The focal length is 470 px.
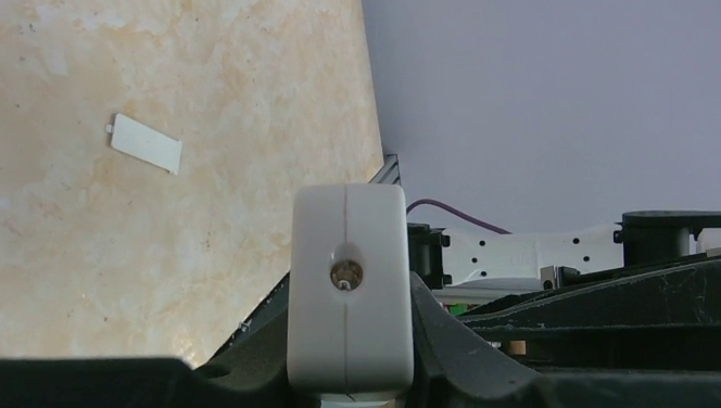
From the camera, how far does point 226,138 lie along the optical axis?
42.1 cm

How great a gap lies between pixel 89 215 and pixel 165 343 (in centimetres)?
11.4

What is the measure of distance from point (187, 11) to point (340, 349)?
0.373 metres

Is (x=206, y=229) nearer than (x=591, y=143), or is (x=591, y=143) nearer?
(x=206, y=229)

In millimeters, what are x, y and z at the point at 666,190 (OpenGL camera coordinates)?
(504, 22, -762)

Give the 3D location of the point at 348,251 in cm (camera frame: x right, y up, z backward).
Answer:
(-0.2, -0.8, -8.4)

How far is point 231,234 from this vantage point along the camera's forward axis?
16.69 inches

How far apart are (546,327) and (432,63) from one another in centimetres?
68.9

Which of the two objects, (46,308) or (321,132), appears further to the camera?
(321,132)

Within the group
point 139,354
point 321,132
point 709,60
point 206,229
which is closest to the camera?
point 139,354

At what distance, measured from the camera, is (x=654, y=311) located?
0.160 meters

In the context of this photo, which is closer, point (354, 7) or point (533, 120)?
point (354, 7)

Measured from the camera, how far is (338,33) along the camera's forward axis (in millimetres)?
661

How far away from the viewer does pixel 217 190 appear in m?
0.408

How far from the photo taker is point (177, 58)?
36.5 cm

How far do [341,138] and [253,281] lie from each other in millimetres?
279

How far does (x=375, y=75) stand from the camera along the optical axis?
0.839 metres

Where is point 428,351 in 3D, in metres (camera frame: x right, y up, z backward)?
(0.013, -0.029, -0.090)

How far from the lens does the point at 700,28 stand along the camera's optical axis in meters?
0.662

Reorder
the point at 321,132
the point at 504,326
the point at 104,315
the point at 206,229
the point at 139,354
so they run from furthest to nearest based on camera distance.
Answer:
the point at 321,132
the point at 206,229
the point at 139,354
the point at 104,315
the point at 504,326

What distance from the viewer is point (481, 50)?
767 millimetres

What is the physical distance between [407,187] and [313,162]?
0.364 metres
